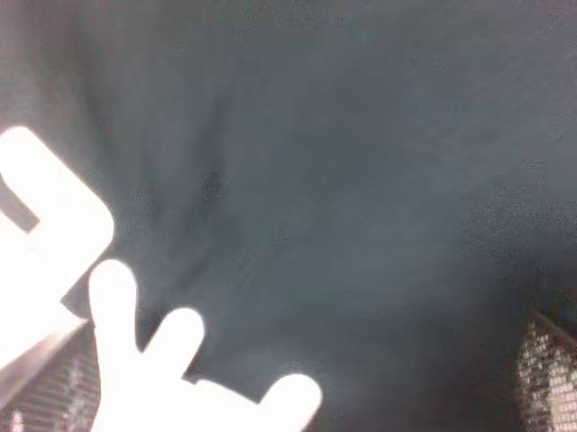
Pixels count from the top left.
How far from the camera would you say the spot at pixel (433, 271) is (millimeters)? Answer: Roughly 159 mm.
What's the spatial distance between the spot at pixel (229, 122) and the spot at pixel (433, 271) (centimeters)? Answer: Roughly 7 cm.
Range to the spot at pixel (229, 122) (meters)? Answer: Roughly 0.15 m.
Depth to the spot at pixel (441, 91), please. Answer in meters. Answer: Roughly 0.15 m.
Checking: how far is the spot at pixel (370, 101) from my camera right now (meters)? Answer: Roughly 0.15 m.
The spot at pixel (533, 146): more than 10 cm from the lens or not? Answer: Yes.
